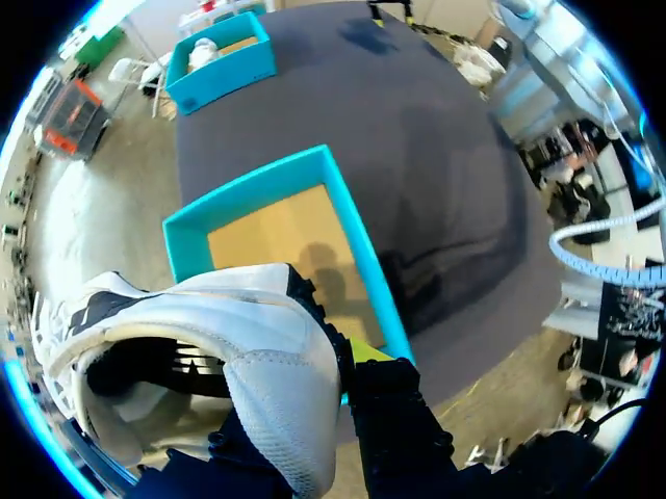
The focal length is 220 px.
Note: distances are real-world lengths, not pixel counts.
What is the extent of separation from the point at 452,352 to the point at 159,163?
6.532ft

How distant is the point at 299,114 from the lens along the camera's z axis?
45.9 centimetres

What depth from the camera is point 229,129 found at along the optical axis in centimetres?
45.5

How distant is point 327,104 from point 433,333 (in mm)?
599

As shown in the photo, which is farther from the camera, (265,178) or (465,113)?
(465,113)

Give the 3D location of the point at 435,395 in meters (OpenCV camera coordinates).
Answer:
(0.251, 0.340, 0.408)

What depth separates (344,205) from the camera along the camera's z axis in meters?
0.322

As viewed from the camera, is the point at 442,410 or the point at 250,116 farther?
the point at 442,410

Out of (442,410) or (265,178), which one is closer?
(265,178)

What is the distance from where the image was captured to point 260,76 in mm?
455

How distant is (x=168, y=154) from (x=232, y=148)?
1314mm

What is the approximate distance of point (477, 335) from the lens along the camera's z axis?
0.422 metres

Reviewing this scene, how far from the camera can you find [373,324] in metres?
0.416

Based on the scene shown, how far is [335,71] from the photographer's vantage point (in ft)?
1.560

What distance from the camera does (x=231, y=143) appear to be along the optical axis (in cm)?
45.1

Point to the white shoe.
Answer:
(209,344)

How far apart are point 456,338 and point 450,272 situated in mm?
155

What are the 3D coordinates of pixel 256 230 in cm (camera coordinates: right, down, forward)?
(-15.2, -4.9, 42.7)
